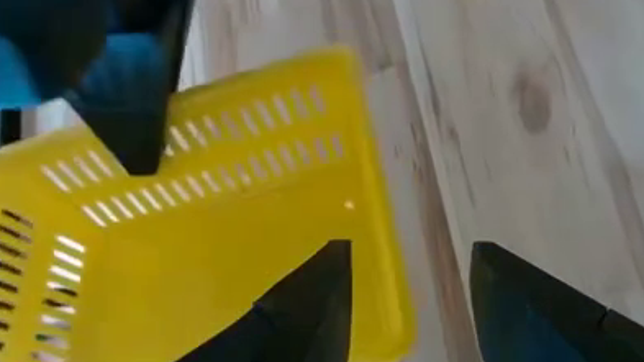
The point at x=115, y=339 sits 24 cm from the camera.
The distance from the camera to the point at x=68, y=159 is 23 cm.
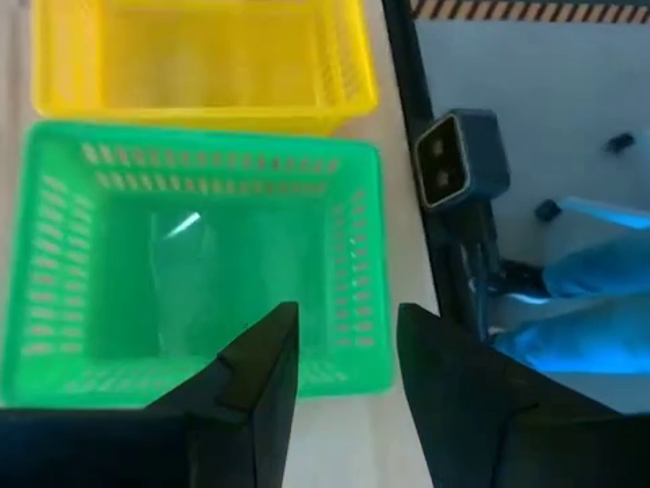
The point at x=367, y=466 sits 23 cm from the camera.
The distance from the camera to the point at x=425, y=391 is 9 cm.
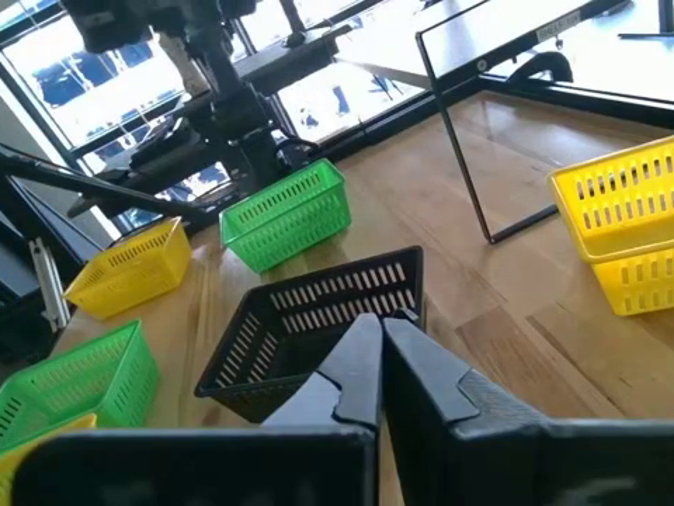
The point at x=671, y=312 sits 26 cm from the camera.
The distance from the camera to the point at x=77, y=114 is 252 cm.
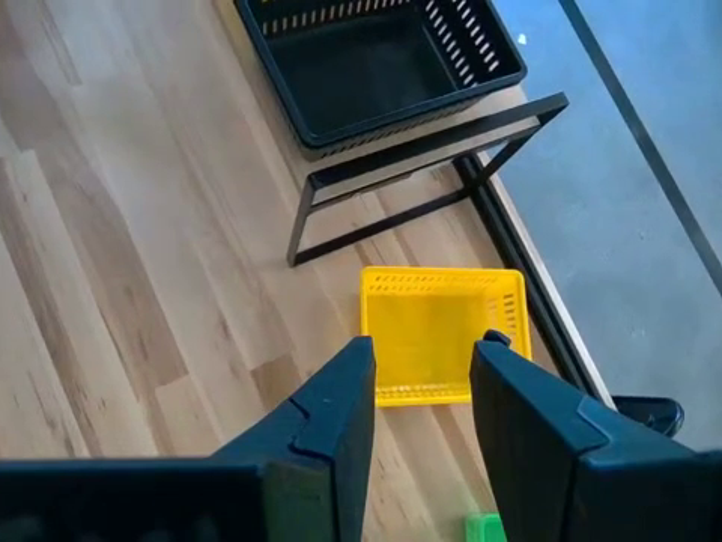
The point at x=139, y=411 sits 39 cm from the camera.
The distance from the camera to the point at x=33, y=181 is 42 cm.
